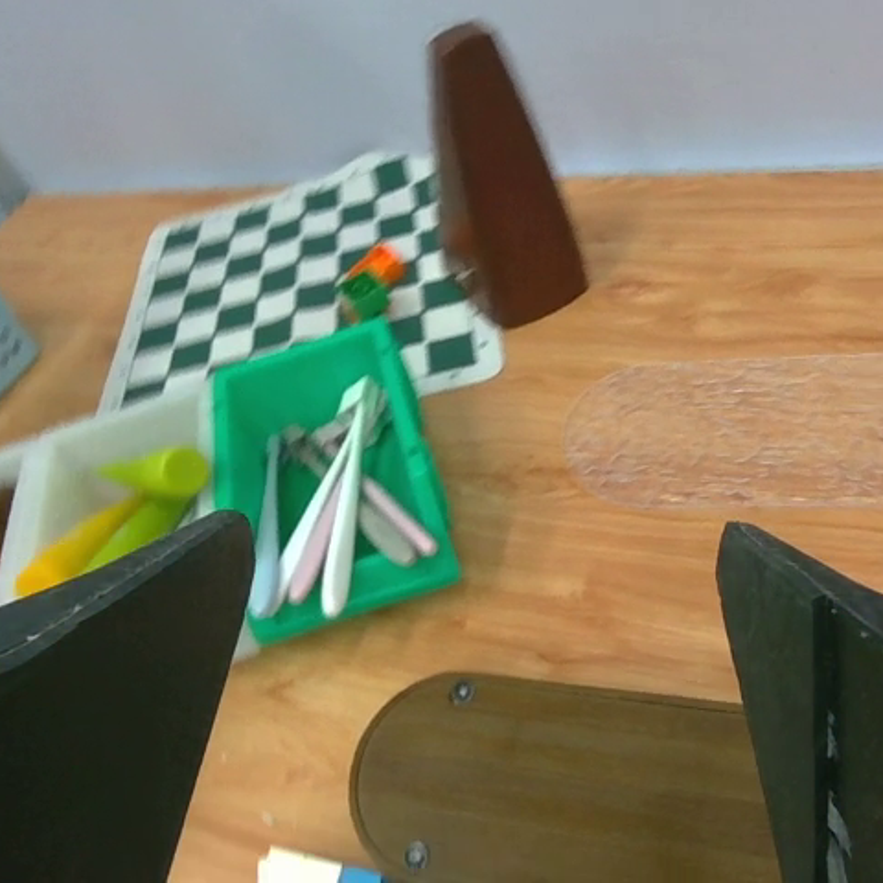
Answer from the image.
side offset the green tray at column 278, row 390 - 15.2 centimeters to the left.
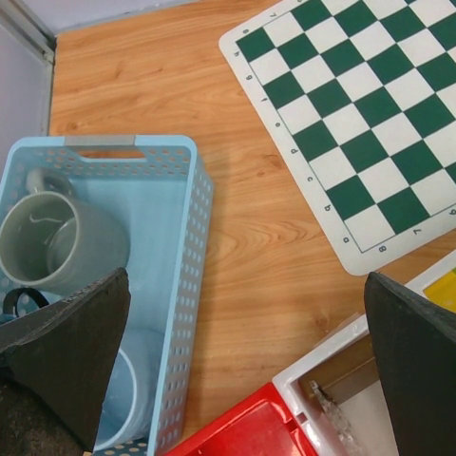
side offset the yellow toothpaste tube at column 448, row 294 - 17.2 centimeters to the right.
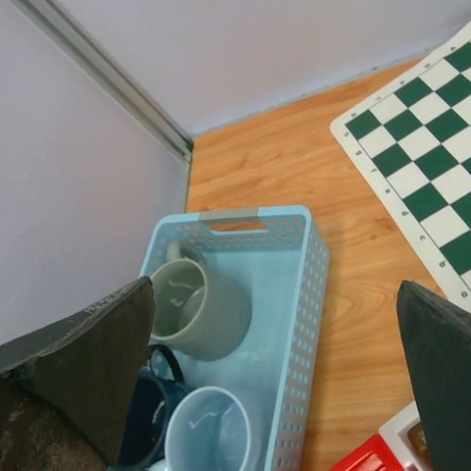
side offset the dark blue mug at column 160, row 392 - 12.3 centimeters to the left.
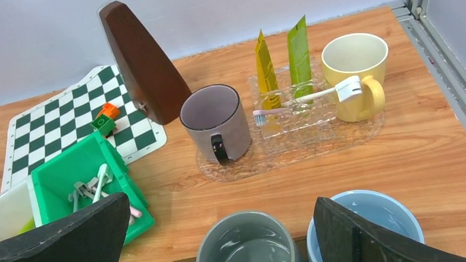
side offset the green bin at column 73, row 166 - 25.0 centimeters to the left.
